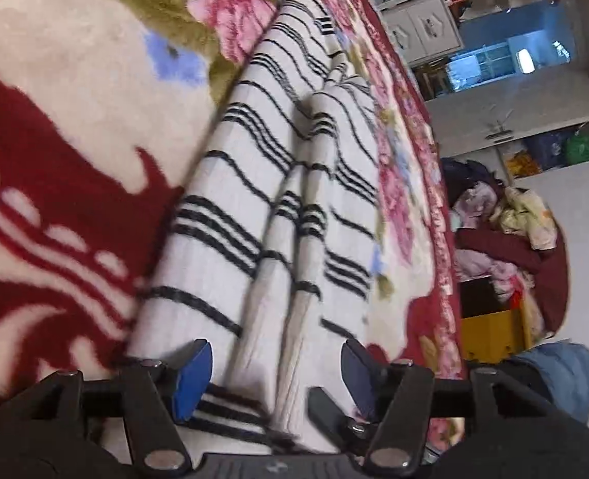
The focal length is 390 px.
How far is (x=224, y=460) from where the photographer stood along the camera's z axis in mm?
60

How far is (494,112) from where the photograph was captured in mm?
2643

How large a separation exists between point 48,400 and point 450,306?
884 mm

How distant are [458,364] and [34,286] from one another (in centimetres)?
86.6

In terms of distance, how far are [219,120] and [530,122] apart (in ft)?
9.458

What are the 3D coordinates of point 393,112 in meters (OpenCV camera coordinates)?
(0.227, -0.288, 0.822)

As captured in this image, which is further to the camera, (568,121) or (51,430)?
(568,121)

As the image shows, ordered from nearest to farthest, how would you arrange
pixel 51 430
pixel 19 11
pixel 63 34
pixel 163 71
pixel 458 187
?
pixel 51 430, pixel 19 11, pixel 63 34, pixel 163 71, pixel 458 187

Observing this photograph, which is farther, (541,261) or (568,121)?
(568,121)

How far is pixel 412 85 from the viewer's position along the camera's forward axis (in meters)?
1.340

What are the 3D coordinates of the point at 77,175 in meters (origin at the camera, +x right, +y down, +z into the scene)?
(-0.093, -0.029, 0.146)

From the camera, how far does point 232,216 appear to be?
204 millimetres

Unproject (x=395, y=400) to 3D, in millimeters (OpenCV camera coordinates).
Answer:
(24, 37, 81)

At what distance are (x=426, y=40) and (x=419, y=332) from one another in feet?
7.249

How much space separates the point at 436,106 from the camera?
3.167 metres

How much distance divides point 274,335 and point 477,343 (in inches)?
60.35

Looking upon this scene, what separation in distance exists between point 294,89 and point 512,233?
171.2 centimetres

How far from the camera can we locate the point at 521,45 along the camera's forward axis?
2.967m

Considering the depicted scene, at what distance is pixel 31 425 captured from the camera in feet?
0.189

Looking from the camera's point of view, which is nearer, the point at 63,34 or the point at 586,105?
the point at 63,34

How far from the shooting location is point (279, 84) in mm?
303

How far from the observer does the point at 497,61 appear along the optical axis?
333.8 cm

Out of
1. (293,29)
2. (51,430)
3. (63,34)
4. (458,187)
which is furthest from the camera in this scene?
(458,187)
